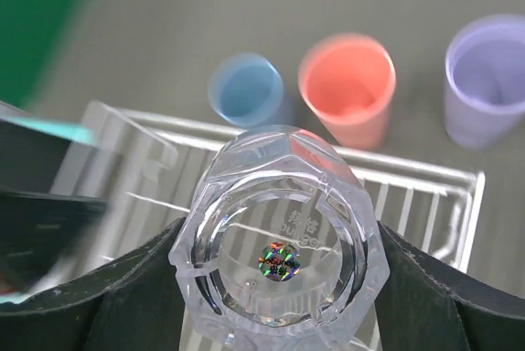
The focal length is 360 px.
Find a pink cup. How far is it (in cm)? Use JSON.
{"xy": [346, 74], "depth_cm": 38.7}
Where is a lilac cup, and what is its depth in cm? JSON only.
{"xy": [503, 60], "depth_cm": 34.1}
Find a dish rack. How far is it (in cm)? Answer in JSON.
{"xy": [153, 157], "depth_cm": 52.9}
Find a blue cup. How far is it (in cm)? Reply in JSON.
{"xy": [247, 88], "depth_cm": 43.4}
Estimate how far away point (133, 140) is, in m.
0.548
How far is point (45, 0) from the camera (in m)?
0.622
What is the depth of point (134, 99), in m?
0.570
